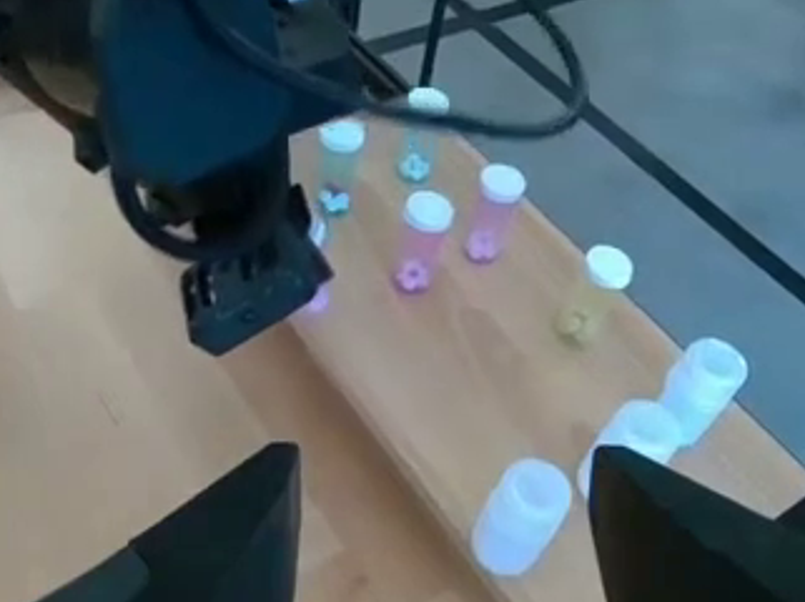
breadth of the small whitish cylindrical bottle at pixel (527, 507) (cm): 3.2
